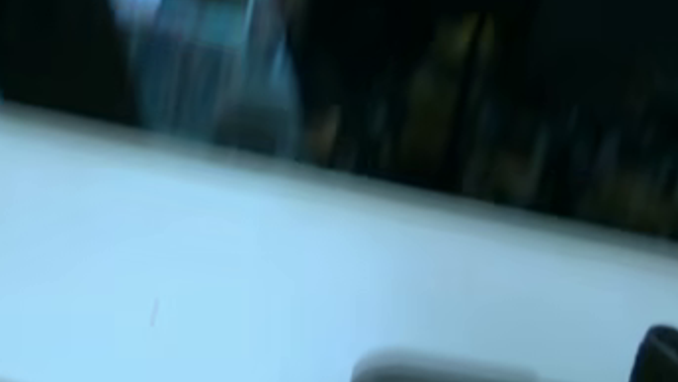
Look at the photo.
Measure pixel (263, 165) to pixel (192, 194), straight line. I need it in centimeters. 9.4 cm
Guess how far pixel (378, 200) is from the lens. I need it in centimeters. Roughly 76.9 cm.
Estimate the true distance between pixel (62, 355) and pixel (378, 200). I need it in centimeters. About 46.2 cm.
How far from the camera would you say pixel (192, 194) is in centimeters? I'd estimate 76.6 cm.
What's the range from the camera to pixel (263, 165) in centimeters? Depth: 77.1 cm.
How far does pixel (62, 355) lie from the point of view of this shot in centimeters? 82.1 cm or so.
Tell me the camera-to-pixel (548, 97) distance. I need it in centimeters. Roughly 74.5 cm from the viewpoint.
